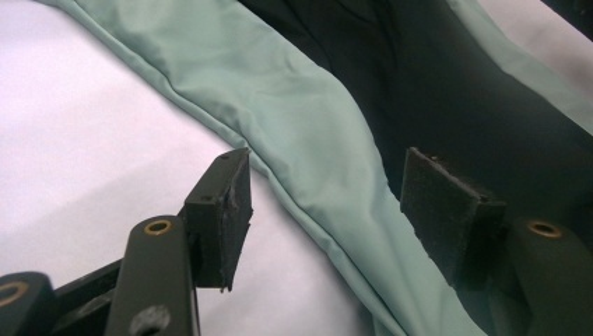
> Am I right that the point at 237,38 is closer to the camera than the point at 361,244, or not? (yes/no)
no
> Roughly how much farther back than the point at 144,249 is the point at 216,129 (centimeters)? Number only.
10.2
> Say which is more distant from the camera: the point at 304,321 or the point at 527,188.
point at 527,188
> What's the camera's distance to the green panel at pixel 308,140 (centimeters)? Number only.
15.8
